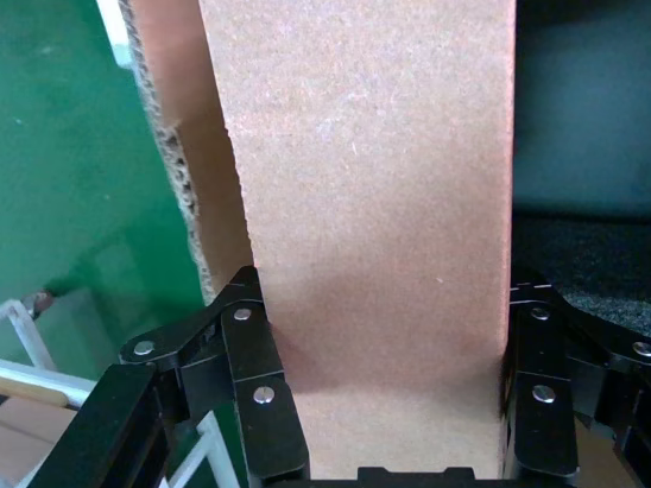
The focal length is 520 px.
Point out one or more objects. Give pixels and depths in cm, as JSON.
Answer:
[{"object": "small cardboard box", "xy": [371, 183], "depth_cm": 10.8}]

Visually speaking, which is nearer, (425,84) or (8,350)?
(425,84)

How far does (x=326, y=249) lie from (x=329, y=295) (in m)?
0.012

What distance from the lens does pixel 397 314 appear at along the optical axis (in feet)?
0.390

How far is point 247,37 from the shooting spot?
100 mm

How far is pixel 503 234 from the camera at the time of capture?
0.348 ft

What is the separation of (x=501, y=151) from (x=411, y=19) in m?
0.030

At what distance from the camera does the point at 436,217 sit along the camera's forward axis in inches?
4.23

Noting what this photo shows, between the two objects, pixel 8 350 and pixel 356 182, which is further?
pixel 8 350

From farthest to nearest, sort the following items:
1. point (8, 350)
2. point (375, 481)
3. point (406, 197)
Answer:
1. point (8, 350)
2. point (406, 197)
3. point (375, 481)

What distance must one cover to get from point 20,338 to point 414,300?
198.7 centimetres

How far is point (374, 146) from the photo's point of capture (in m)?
0.104

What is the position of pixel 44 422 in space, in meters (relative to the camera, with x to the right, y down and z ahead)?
(-0.651, 0.414, 1.224)

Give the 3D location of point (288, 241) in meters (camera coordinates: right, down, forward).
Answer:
(-0.008, -0.001, 0.117)

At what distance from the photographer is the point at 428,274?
11.3cm

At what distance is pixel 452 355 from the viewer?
4.74 inches

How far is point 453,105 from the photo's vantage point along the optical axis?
0.320ft
